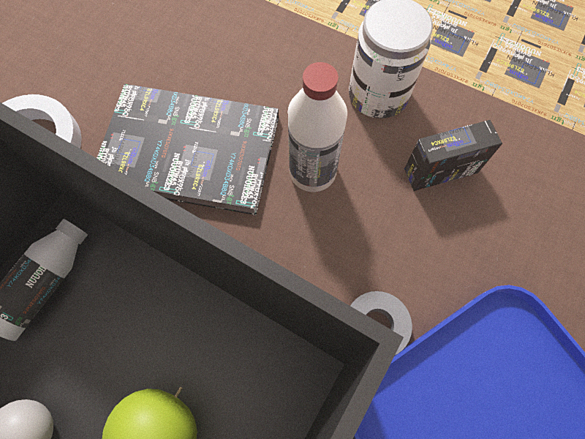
**Give me the range from the camera to the spot at (21, 271).
(A) 475 mm (B) 119 mm (C) 300 mm (D) 189 mm**
(A)

**Does the spot at (227, 228) fall at a range of less than 1000 mm from the camera?
(A) No (B) Yes**
(B)

**What's the camera depth reading for the bottle seen at (36, 278)?
(A) 477 mm (B) 808 mm**
(A)

**Please report the distance between the lens and the spot at (183, 305).
(A) 991 mm (B) 510 mm**
(B)

